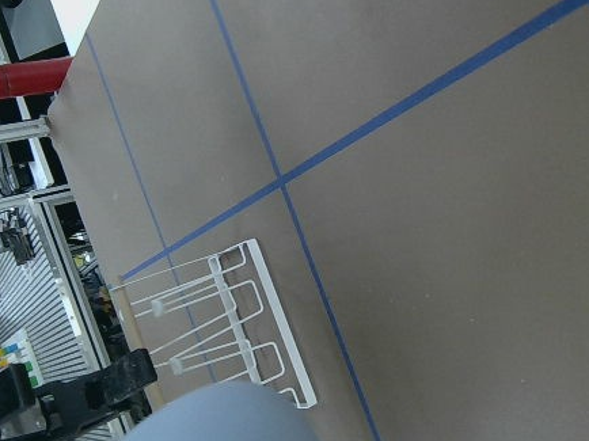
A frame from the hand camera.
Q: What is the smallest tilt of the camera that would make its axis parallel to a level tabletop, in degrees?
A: 33 deg.
